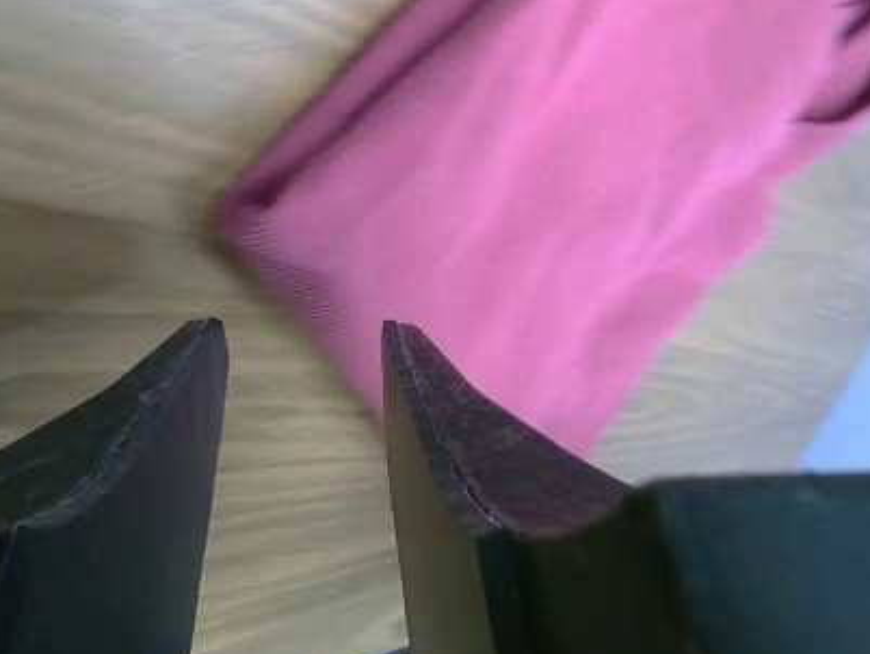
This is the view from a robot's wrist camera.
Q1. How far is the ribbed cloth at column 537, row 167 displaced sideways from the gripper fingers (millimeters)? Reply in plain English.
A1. Lining my fingers up with the ribbed cloth at column 537, row 167 takes a sideways move of 56 millimeters right.

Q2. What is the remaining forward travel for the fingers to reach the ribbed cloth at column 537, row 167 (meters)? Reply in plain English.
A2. Along the gripper's pointing direction, the ribbed cloth at column 537, row 167 lies ahead of the fingertips by 0.064 meters.

